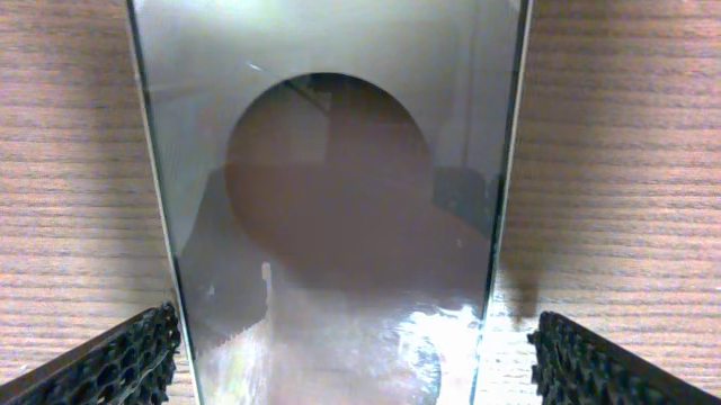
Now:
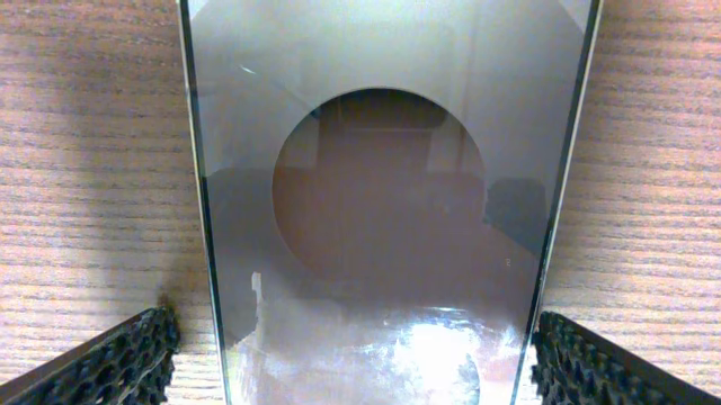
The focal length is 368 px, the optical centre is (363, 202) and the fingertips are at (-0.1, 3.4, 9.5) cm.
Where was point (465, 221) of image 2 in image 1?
[419, 204]
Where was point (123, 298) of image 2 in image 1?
[136, 289]
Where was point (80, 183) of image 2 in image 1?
[89, 175]
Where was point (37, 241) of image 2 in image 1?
[50, 232]
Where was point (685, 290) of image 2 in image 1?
[648, 271]
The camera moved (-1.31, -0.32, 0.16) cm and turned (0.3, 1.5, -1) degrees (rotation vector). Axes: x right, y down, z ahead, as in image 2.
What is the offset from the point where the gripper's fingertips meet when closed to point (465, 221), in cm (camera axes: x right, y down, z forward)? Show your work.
In image 1: (419, 204)
Lens distortion: small
Without the rotation = (419, 204) rotated by (-0.3, -1.5, 1) degrees = (409, 207)
Disparity in x = 409 − 465 = -56 px
Pixels from centre = 409 − 363 = 46 px
Depth = (focal length × move right − pixels from centre × move ahead) / disparity = (368 × (-1.31) − 46 × 0.16) / (-56) = (-482.08 − 7.36) / (-56) = -489.44 / (-56) = 8.7 cm
Right of the camera = (x − centre x) × depth / focal length = (465 − 363) × 8.7 / 368 = 2.4 cm
Down from the camera = (y − centre y) × depth / focal length = (221 − 202) × 8.7 / 368 = 0.4 cm
From the fingertips = (right, down, depth) − fingertips = (2.4, 0.4, 8.7) − (-0.1, 3.4, 9.5) = (2.5, -3.0, -0.8) cm
Is that point where the fingertips would close? no
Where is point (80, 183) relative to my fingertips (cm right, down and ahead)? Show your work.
In image 1: (89, 175)
Lens distortion: small
Without the rotation = (89, 175) rotated by (-0.3, -1.5, 1) degrees = (74, 171)
Disparity in y = 171 − 183 = -12 px
Pixels from centre = 171 − 202 = -31 px
Depth = (focal length × move down − pixels from centre × move ahead) / disparity = (368 × (-0.32) − (-31) × 0.16) / (-12) = (-117.76 − (-4.96)) / (-12) = -112.8 / (-12) = 9.4 cm
Right of the camera ≈ -7.4 cm
Down from the camera ≈ -0.5 cm
From the fingertips = (right, down, depth) − fingertips = (-7.4, -0.5, 9.4) − (-0.1, 3.4, 9.5) = (-7.3, -3.9, -0.1) cm
Is that point where the fingertips would close? no
